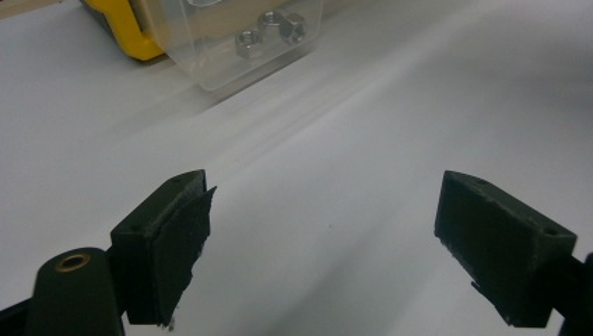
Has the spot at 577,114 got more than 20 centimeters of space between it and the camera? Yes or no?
yes
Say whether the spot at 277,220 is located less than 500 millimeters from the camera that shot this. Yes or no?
yes
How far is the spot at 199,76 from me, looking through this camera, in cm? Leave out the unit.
21.3
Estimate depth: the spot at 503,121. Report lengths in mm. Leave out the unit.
251
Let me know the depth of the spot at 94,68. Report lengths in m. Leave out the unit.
0.268
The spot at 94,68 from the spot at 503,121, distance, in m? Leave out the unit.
0.357
